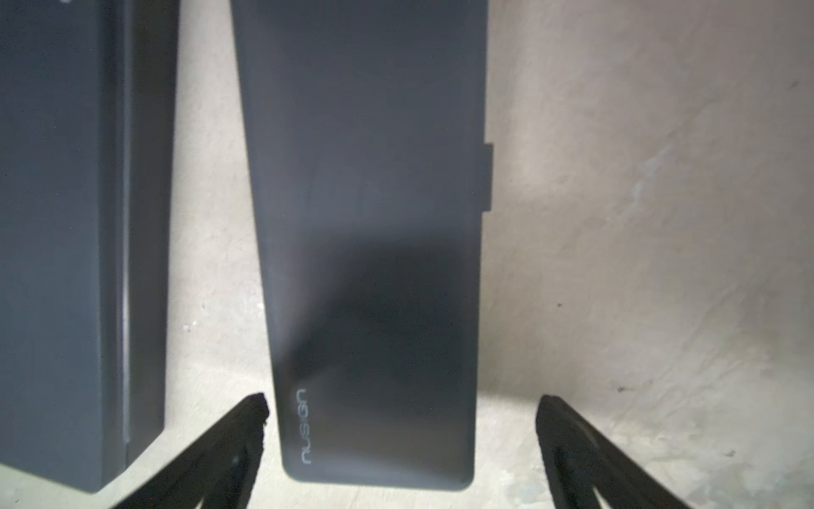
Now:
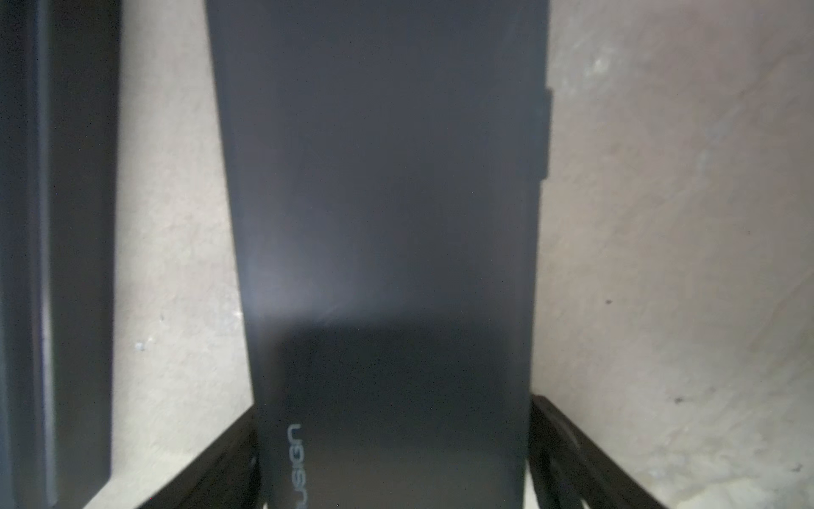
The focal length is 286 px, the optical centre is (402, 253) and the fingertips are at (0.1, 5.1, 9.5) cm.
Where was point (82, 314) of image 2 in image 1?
[149, 302]
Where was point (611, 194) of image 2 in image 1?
[561, 216]
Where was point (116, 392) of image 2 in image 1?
[169, 363]
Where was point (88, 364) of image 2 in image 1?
[151, 339]
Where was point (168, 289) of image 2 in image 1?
[208, 284]
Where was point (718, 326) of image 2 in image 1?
[654, 328]
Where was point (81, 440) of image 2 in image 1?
[145, 396]
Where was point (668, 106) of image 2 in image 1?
[607, 145]
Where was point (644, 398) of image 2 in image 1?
[591, 386]
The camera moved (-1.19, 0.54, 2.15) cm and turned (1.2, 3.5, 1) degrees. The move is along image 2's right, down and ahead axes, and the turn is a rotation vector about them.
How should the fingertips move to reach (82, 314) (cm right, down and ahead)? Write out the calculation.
Match in image 1: (149, 302)
Lens distortion: small
Corrected for the turn = (149, 302) rotated by (-1.2, -3.5, -1) degrees = (116, 316)
Disparity in x = 116 − 82 = 34 px
Pixels from centre = 116 − 402 = -286 px
Depth = (focal length × move right − pixels from centre × move ahead) ÷ disparity = (286 × (-1.19) − (-286) × 2.15) ÷ 34 = (-340.34 − (-614.9)) ÷ 34 = 274.56 ÷ 34 = 8.1 cm
Right of the camera = (x − centre x) × depth ÷ focal length = (82 − 402) × 8.1 ÷ 286 = -9.1 cm
Down from the camera = (y − centre y) × depth ÷ focal length = (314 − 253) × 8.1 ÷ 286 = 1.7 cm
Offset = (right, down, depth) − fingertips = (-9.1, 1.7, 8.1) − (0.1, 5.1, 9.5) = (-9.2, -3.4, -1.4) cm
Between the fingers? no
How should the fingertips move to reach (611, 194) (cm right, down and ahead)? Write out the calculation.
Match in image 1: (561, 216)
Lens distortion: small
Corrected for the turn = (561, 216) rotated by (-1.2, -3.5, -1) degrees = (538, 221)
Disparity in x = 538 − 611 = -73 px
Pixels from centre = 538 − 402 = 136 px
Depth = (focal length × move right − pixels from centre × move ahead) ÷ disparity = (286 × (-1.19) − 136 × 2.15) ÷ (-73) = (-340.34 − 292.4) ÷ (-73) = -632.74 ÷ (-73) = 8.7 cm
Right of the camera = (x − centre x) × depth ÷ focal length = (611 − 402) × 8.7 ÷ 286 = 6.4 cm
Down from the camera = (y − centre y) × depth ÷ focal length = (194 − 253) × 8.7 ÷ 286 = -1.8 cm
Offset = (right, down, depth) − fingertips = (6.4, -1.8, 8.7) − (0.1, 5.1, 9.5) = (6.3, -6.9, -0.8) cm
Between the fingers? no
